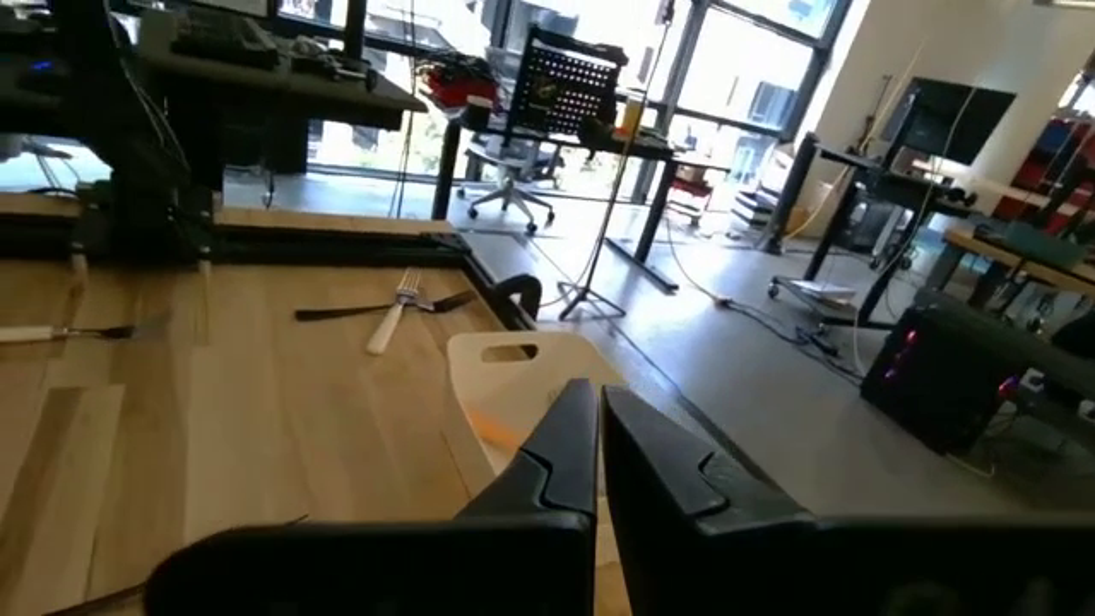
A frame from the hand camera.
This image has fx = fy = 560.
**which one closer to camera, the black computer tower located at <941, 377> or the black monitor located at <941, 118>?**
the black computer tower

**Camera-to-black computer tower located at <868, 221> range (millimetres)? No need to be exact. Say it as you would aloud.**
four thousand nine hundred sixty-nine millimetres

